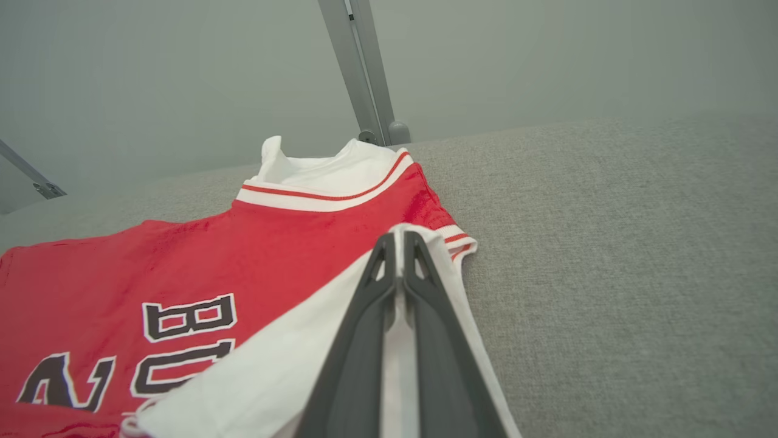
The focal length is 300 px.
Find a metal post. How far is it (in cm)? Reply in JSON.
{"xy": [358, 67], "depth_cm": 45.4}
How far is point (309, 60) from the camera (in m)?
0.452
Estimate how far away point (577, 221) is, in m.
0.176
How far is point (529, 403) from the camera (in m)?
0.120
